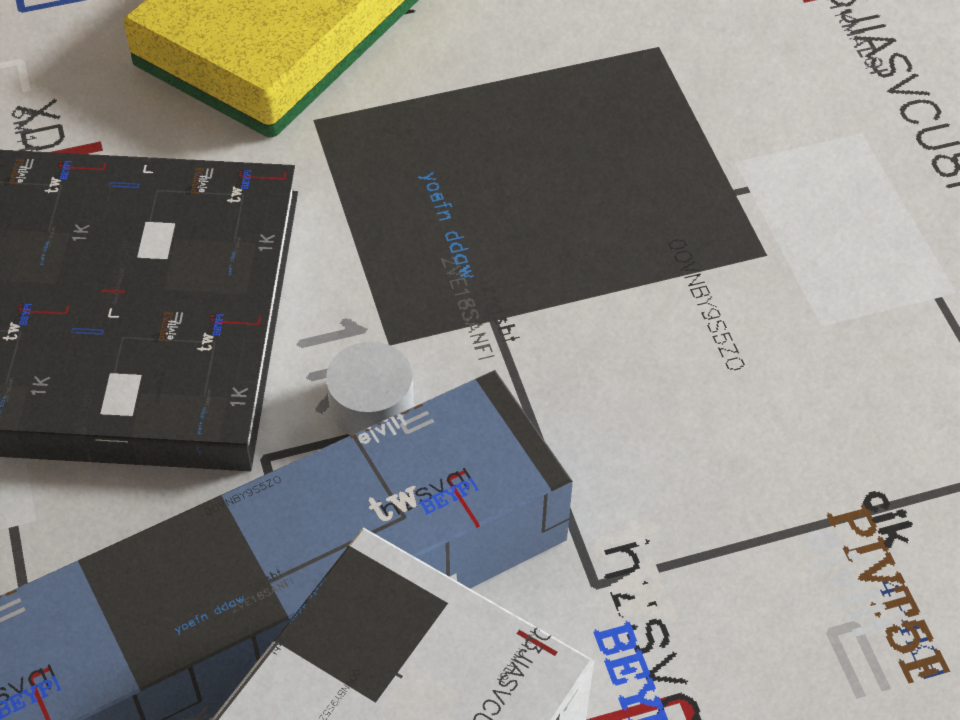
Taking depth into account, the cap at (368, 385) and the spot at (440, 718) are 16 cm apart.
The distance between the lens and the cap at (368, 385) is 55 cm.
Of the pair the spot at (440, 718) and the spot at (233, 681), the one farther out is the spot at (233, 681).
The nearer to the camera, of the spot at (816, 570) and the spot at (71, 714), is the spot at (71, 714).
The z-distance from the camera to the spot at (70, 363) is 55 cm.
